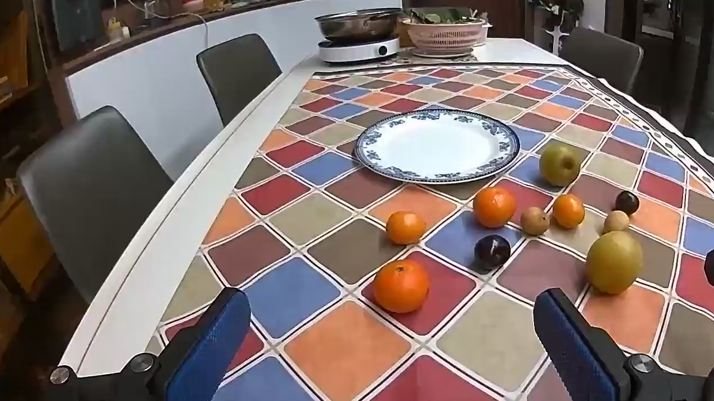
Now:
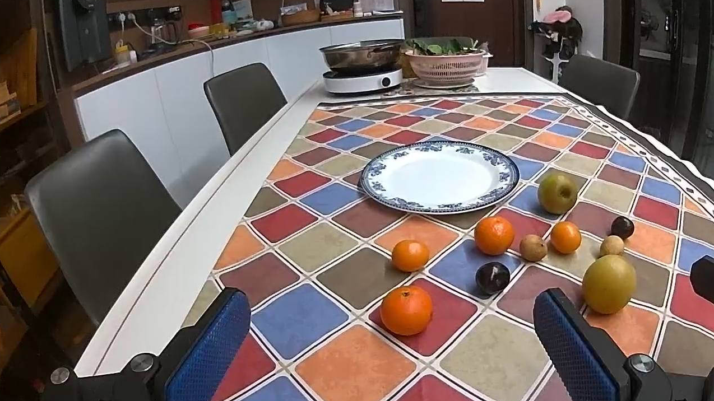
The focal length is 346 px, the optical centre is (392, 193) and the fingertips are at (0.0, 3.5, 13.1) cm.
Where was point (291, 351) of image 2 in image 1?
[280, 330]
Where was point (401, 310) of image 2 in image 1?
[395, 285]
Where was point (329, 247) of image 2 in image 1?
[322, 218]
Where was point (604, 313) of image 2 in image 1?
[608, 293]
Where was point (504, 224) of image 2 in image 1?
[505, 195]
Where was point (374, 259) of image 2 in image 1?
[367, 231]
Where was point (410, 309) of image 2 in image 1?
[405, 285]
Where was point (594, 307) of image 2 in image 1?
[598, 286]
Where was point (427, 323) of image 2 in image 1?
[423, 300]
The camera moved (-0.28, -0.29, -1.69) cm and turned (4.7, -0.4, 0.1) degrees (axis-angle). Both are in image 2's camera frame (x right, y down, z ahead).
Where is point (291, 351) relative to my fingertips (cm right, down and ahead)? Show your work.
In image 1: (280, 330)
Lens distortion: too large to triangulate
Estimated depth ≈ 24.7 cm
Right of the camera ≈ -8.1 cm
Down from the camera ≈ 12.7 cm
From the fingertips = (right, down, depth) − fingertips = (-8.1, 12.7, 24.7) − (0.0, 3.5, 13.1) = (-8.1, 9.2, 11.6) cm
Between the fingers? no
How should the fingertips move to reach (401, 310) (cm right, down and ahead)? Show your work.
In image 1: (395, 285)
Lens distortion: small
Corrected for the turn = (395, 285) rotated by (-4.7, 0.4, -0.1) degrees = (398, 316)
Disparity in y = 316 − 310 = 6 px, too small to triangulate
Estimated depth ≈ 24.6 cm
Right of the camera ≈ 0.7 cm
Down from the camera ≈ 8.7 cm
From the fingertips = (right, down, depth) − fingertips = (0.7, 8.7, 24.6) − (0.0, 3.5, 13.1) = (0.7, 5.2, 11.5) cm
Between the fingers? no
